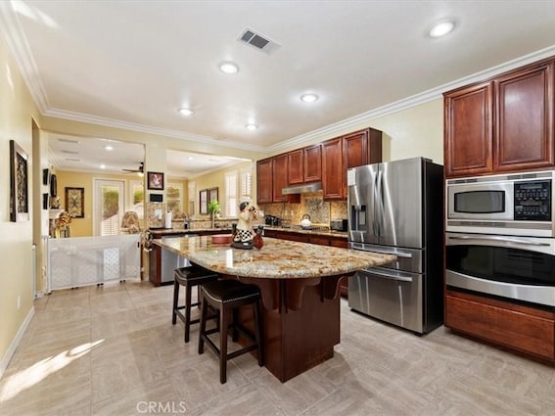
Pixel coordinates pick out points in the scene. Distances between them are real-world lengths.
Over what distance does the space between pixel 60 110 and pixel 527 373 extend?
591cm

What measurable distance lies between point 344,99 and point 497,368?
312cm

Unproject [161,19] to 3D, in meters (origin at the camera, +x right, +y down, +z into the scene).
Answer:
(-0.86, -1.40, 2.13)

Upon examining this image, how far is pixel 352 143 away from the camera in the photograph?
3.94 meters

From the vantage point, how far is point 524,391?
182cm

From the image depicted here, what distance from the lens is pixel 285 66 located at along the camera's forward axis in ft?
9.03

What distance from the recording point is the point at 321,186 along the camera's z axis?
4.46 metres

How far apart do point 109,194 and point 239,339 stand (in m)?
8.86

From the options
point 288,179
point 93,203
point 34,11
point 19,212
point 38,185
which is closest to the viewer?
point 34,11

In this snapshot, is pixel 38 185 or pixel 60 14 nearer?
pixel 60 14

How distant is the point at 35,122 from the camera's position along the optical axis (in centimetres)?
374

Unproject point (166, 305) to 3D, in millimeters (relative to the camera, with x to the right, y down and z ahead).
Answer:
(-1399, 1248, 3643)

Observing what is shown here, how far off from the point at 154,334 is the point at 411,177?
299cm

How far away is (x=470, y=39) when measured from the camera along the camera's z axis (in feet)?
7.40

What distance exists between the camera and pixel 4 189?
226 centimetres

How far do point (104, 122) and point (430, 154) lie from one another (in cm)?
469

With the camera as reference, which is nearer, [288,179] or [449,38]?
[449,38]

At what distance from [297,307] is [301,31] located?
83.1 inches

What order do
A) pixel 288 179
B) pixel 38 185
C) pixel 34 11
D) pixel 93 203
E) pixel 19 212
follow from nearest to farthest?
1. pixel 34 11
2. pixel 19 212
3. pixel 38 185
4. pixel 288 179
5. pixel 93 203

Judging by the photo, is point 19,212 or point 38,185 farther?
point 38,185

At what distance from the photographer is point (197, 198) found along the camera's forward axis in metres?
10.5

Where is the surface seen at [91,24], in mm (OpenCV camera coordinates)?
(-1418, -1402, 2216)

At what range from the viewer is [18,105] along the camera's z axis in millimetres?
2721
